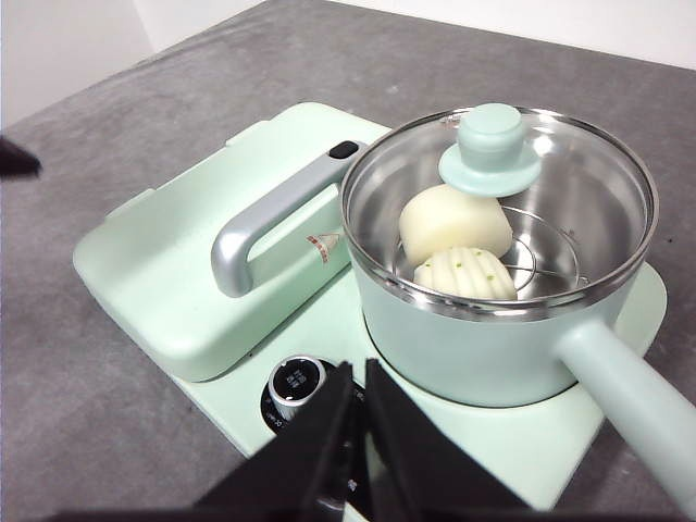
Say the depth of the table at (76, 413). Report lengths in cm.
approximately 36.4 centimetres
How far into the scene is the steamer at (500, 327), counting from the camera? Report lengths in cm.
approximately 21.6 centimetres
Please identify which of the spot at pixel (377, 82) and the spot at pixel (334, 437) is nearest the camera.
the spot at pixel (334, 437)
Estimate how far from the lens the spot at pixel (57, 286) is. Report lengths in cm.
approximately 46.2 centimetres
